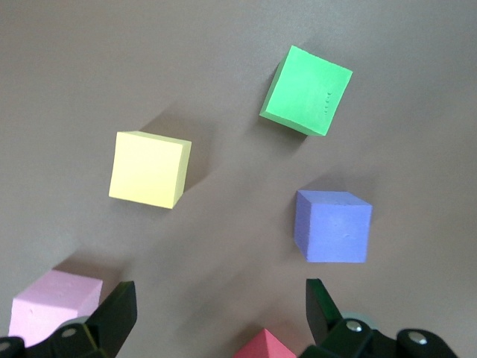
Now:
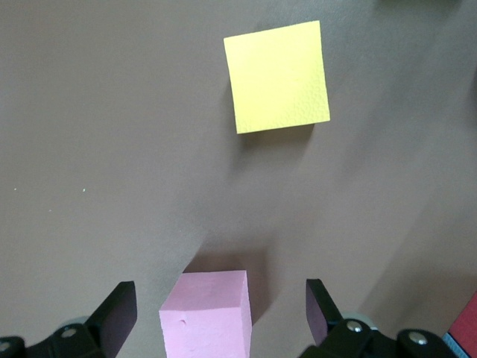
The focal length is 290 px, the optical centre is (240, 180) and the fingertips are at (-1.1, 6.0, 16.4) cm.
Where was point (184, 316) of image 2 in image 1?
[33, 307]
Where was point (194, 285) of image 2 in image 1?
[54, 283]
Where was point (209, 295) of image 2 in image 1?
[61, 295]
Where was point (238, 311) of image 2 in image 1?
[76, 313]
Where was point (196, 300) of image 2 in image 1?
[49, 297]
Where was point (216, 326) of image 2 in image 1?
[55, 321]
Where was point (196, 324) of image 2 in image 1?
[40, 315]
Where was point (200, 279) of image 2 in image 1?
[62, 279]
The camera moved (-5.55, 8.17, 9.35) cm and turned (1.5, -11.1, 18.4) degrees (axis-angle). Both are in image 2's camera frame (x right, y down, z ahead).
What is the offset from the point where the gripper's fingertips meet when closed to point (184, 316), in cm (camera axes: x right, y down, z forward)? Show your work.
In image 1: (33, 307)
Lens distortion: small, but there's too little parallax to triangulate reliably
Depth ≈ 21.7 cm
Right of the camera = (x − centre x) × depth / focal length = (184 − 240) × 21.7 / 290 = -4.2 cm
Down from the camera = (y − centre y) × depth / focal length = (316 − 180) × 21.7 / 290 = 10.2 cm
From the fingertips = (right, down, depth) − fingertips = (-4.2, 10.2, 21.7) − (-1.1, 6.0, 16.4) = (-3.1, 4.2, 5.3) cm
Is that point where the fingertips would close? no
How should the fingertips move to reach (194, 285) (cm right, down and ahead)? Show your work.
In image 1: (54, 283)
Lens distortion: small
Corrected for the turn = (54, 283) rotated by (-1.5, 11.1, -18.4) degrees = (161, 324)
Parallax in y = 324 − 285 = 39 px
Pixels from centre = 324 − 180 = 144 px
Depth = (focal length × move down − pixels from centre × move ahead) / parallax = (290 × 8.17 − 144 × 9.35) / 39 = (2369.3 − 1346.4) / 39 = 1022.9 / 39 = 26.2 cm
Right of the camera = (x − centre x) × depth / focal length = (194 − 240) × 26.2 / 290 = -4.2 cm
Down from the camera = (y − centre y) × depth / focal length = (285 − 180) × 26.2 / 290 = 9.5 cm
From the fingertips = (right, down, depth) − fingertips = (-4.2, 9.5, 26.2) − (-1.1, 6.0, 16.4) = (-3.1, 3.5, 9.8) cm
Is that point where the fingertips would close? no
